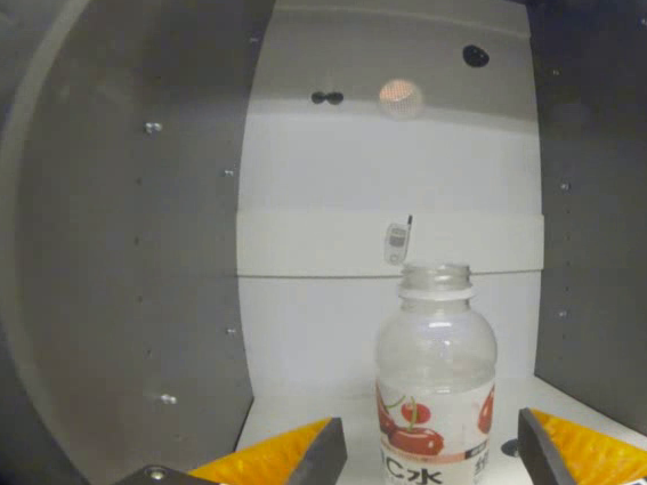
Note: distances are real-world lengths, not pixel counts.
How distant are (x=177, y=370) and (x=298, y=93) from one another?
31.0 centimetres

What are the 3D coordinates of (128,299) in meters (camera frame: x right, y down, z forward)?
(-0.091, 0.029, 0.148)

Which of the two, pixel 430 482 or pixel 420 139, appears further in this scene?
pixel 420 139

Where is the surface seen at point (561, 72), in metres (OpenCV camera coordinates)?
(0.245, -0.215, 0.293)

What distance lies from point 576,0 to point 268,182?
40.0cm

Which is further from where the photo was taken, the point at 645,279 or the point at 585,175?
the point at 585,175

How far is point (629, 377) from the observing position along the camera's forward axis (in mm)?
204

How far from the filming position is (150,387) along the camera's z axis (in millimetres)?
154

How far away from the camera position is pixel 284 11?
358 mm

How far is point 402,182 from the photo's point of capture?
355 millimetres

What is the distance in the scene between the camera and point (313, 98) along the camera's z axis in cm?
35.6

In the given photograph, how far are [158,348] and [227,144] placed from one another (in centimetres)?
20.3

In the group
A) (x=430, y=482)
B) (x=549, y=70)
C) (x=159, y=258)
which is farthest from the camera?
(x=549, y=70)

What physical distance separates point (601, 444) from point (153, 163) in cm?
23.4

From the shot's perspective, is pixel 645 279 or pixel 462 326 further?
pixel 645 279

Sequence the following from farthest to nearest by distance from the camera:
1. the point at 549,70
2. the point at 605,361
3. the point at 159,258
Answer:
1. the point at 549,70
2. the point at 605,361
3. the point at 159,258

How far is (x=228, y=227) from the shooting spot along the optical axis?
32.7 cm

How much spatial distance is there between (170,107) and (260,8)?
0.737ft

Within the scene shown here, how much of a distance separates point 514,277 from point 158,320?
347 millimetres

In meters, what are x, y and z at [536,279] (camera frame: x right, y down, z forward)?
(0.237, 0.050, 0.358)

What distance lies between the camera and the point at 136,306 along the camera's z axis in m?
0.155

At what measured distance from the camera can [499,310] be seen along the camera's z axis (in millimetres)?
359

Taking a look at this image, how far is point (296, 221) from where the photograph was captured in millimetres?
354
